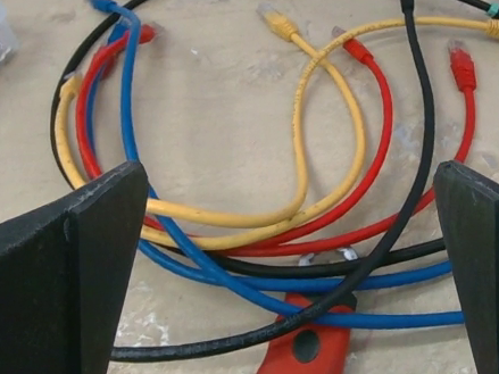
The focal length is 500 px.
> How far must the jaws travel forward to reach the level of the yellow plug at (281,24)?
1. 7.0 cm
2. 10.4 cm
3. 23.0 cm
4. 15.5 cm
3. 23.0 cm
